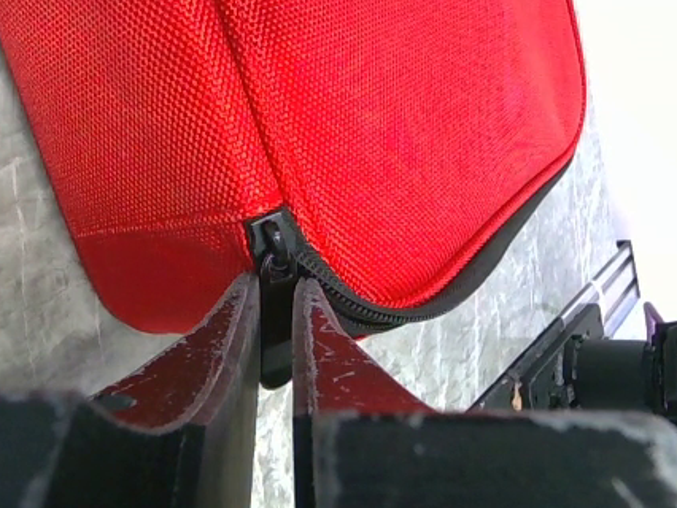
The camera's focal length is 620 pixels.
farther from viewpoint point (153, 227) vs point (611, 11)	Point (611, 11).
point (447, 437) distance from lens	3 cm.
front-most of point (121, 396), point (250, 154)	Point (121, 396).
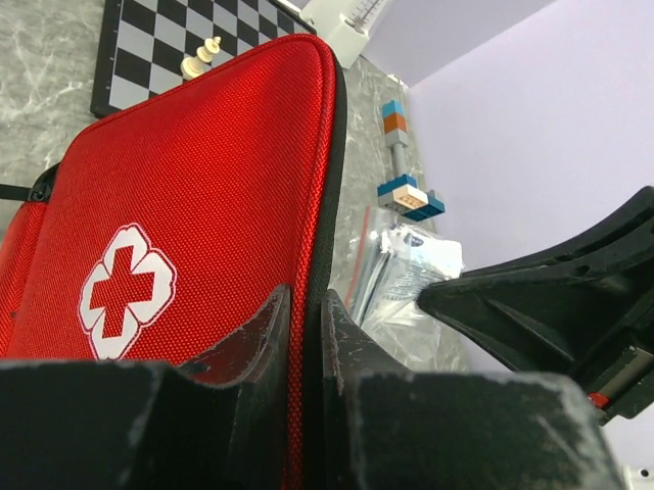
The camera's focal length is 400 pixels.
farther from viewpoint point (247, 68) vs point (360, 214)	Point (360, 214).
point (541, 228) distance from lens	75 cm.
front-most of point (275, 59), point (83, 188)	Point (275, 59).
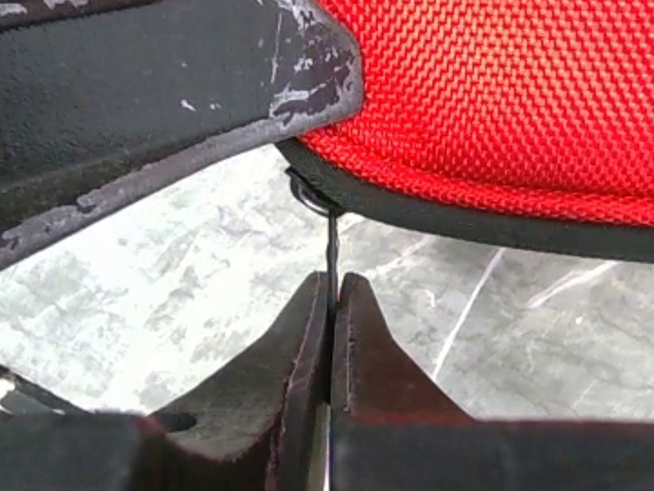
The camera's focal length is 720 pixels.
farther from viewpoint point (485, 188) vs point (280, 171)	Point (280, 171).
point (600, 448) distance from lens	3 cm.
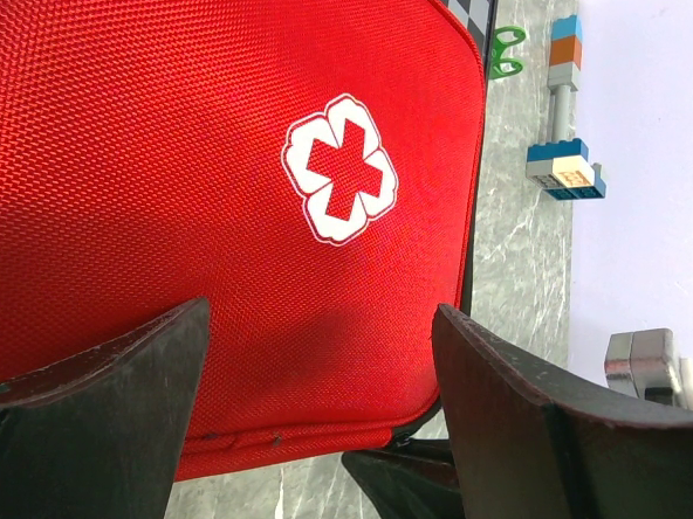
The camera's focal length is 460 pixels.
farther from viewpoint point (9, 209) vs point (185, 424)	Point (185, 424).
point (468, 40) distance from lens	25 cm.
